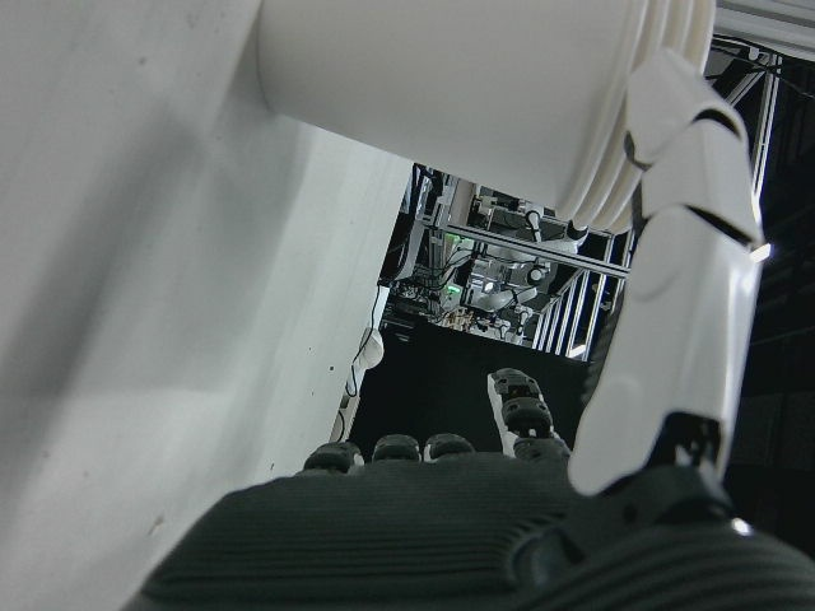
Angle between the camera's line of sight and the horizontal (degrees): 6
